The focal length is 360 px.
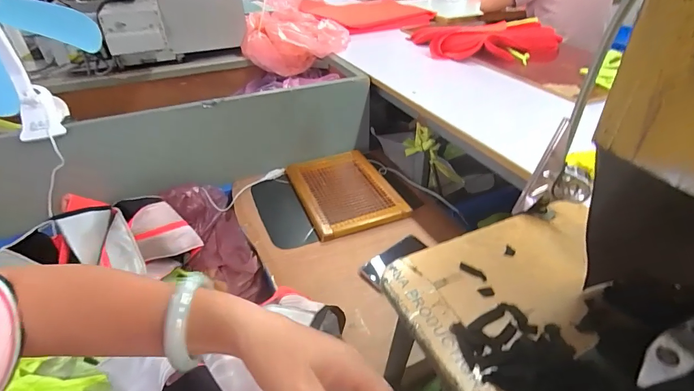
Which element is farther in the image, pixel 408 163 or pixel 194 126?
pixel 408 163

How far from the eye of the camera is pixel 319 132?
1085 mm

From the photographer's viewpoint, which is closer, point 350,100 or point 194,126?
point 194,126

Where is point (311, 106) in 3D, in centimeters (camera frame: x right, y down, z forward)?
(-10.2, -25.4, 103.3)

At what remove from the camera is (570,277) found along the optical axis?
428 millimetres

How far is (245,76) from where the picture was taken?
1219 millimetres

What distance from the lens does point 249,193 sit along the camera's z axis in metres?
0.996

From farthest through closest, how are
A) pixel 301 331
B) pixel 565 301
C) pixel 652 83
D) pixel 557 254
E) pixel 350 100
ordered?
1. pixel 350 100
2. pixel 557 254
3. pixel 565 301
4. pixel 301 331
5. pixel 652 83

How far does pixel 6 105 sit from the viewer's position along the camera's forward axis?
705 millimetres

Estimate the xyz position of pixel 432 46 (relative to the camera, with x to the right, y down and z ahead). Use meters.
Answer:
(0.295, -0.517, 1.247)

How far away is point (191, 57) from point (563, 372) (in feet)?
4.375

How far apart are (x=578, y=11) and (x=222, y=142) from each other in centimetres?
156.8

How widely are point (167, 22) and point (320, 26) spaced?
1.653 feet

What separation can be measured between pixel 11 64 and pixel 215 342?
0.783m

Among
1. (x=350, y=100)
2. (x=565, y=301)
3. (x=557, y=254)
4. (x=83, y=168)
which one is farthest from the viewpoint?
(x=350, y=100)

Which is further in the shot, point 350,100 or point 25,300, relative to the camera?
point 350,100

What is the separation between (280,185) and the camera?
3.326 feet

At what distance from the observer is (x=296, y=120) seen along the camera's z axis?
3.422ft

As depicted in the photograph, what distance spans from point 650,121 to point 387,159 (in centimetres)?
92.4

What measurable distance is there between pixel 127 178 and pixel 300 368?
2.887 feet

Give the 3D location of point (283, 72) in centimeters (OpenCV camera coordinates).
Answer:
(-20.7, -40.3, 117.8)

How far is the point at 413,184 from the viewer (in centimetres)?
100.8

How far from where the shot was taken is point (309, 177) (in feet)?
3.279
